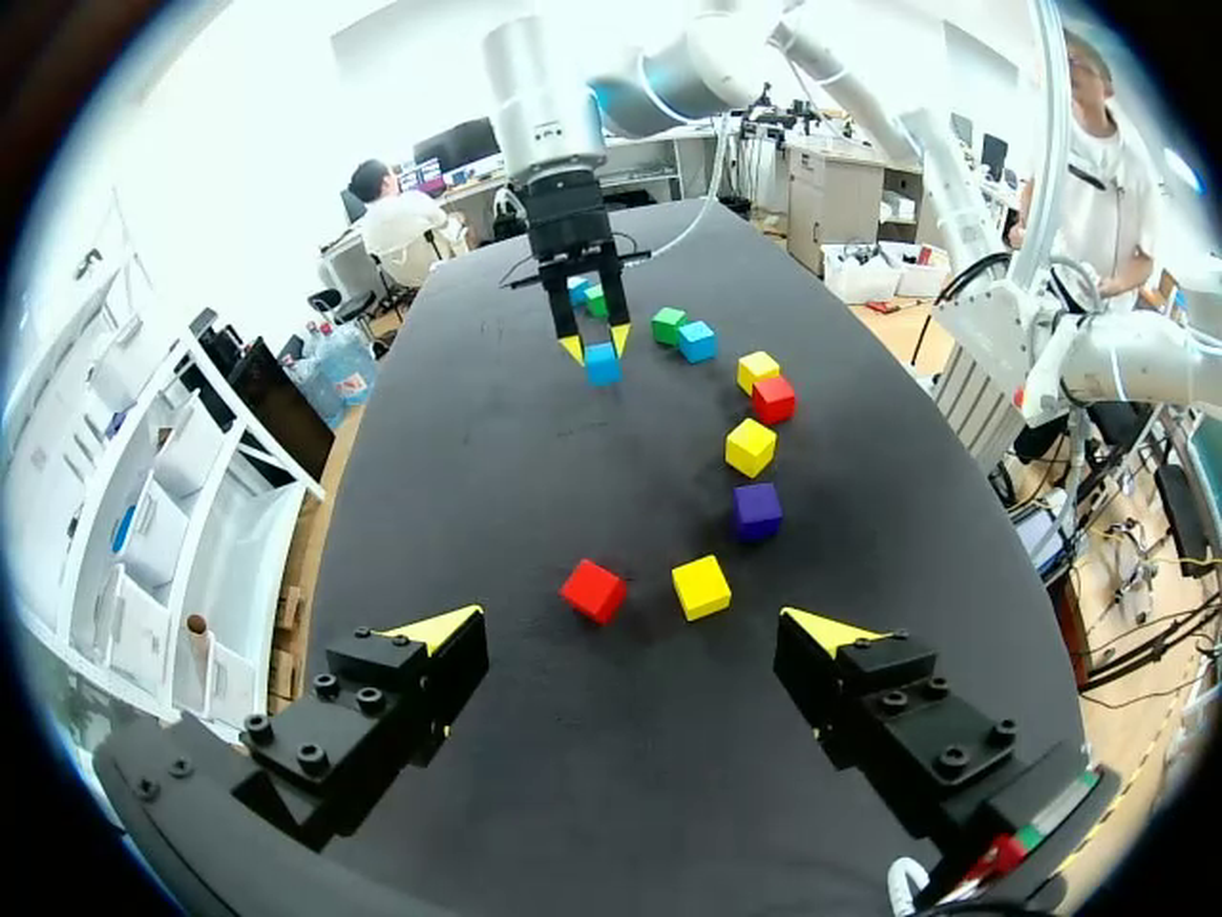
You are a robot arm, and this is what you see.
Along the viewing direction, how far away is the small light blue cube at <697, 339> (centimeters)?
Answer: 39.9
What gripper opening do I need for the red cube at <592, 591> (centimeters)?
Answer: 3.7
I'm curious how wide the yellow cube at <701, 587> is. Measure in centimeters.
Answer: 3.2
